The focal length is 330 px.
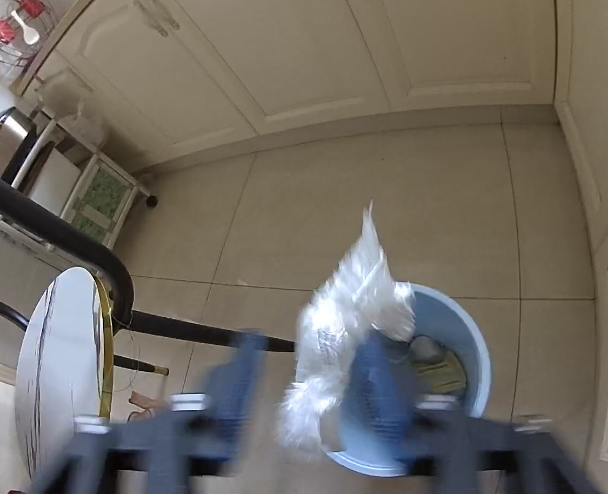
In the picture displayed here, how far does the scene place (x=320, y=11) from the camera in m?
0.585

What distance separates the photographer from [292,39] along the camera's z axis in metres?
0.670

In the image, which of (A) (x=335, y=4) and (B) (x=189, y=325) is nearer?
(B) (x=189, y=325)

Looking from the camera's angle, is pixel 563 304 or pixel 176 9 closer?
pixel 563 304

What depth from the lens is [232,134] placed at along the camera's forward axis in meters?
1.045

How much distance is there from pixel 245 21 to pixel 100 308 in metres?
0.673

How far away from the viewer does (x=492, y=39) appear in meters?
0.522

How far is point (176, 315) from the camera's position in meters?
0.945

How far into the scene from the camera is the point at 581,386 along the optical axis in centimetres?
41.6

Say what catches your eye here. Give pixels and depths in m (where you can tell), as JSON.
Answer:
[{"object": "crumpled clear plastic wrap", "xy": [345, 319]}, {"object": "blue bin", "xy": [469, 340], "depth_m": 0.367}]

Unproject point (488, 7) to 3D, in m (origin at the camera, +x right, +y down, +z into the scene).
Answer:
(0.364, -0.481, 0.456)

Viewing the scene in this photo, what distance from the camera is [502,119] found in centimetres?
72.2

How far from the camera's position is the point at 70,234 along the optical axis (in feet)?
0.920

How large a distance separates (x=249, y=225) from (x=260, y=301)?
25.1 centimetres

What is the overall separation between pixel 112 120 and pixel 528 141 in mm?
1356

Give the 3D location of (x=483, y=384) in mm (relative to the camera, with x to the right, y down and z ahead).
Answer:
(207, 157, 319)

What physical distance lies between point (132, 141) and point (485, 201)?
1.224 metres

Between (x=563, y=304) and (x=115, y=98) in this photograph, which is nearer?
(x=563, y=304)
